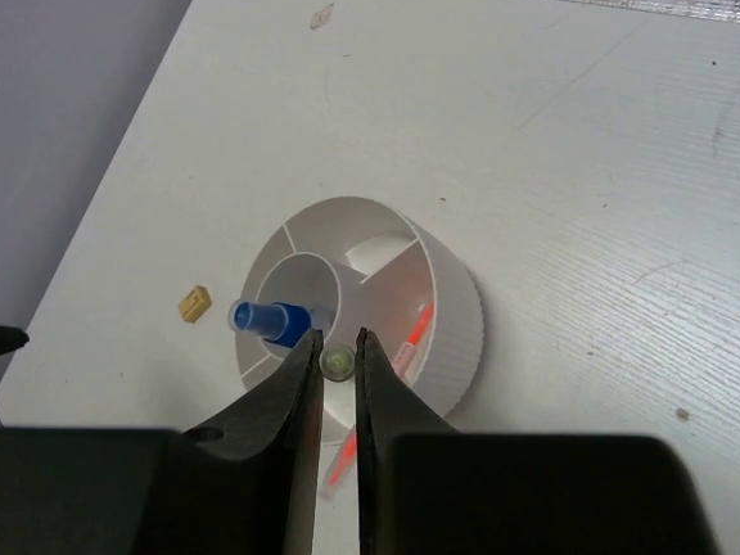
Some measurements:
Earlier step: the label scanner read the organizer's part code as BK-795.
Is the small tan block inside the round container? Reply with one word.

No

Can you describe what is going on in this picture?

A dark gripper is positioned over a round white container with compartments on a pale, scuffed tabletop. A blue item with a clear end stands in the container's inner cup, and a slim red-orange and clear item sits near the gripper. A small tan block lies on the table beside the container.

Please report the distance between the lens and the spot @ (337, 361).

132 millimeters

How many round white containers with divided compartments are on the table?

Just one

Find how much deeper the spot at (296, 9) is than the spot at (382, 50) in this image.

86 millimeters

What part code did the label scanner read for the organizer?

BK-795

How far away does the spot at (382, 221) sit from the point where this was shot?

331 millimeters

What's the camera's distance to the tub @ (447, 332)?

268 millimeters

